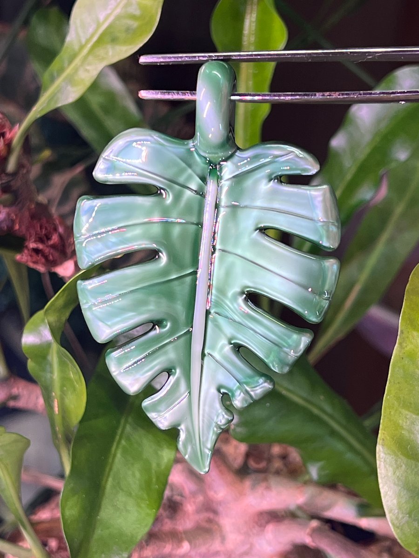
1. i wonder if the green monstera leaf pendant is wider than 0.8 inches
Yes
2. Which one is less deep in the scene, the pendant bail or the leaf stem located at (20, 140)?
The pendant bail
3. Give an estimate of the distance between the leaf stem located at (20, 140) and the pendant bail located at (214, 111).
Approximately 1.7 inches
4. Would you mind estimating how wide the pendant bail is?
Approximately 0.2 inches
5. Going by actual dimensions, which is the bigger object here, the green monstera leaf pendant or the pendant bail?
The green monstera leaf pendant
